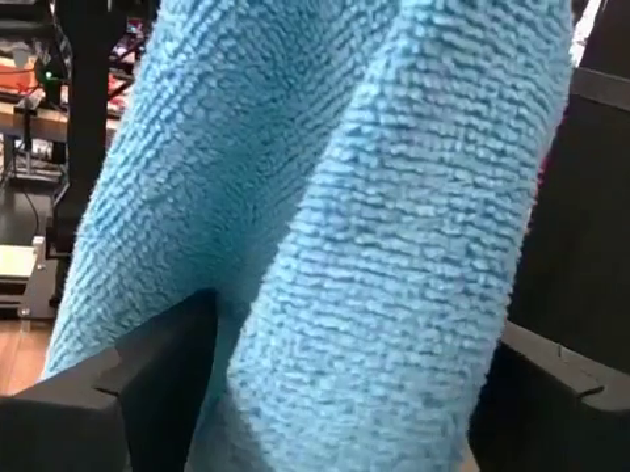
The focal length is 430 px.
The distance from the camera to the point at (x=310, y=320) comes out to 7.1 cm.
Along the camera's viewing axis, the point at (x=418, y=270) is 6.8 cm out.
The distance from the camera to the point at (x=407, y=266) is 6.8 cm.
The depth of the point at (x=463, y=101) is 6.6 cm.
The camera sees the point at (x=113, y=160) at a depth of 8.1 cm.
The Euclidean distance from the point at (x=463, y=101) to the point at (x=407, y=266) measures 2.7 cm.
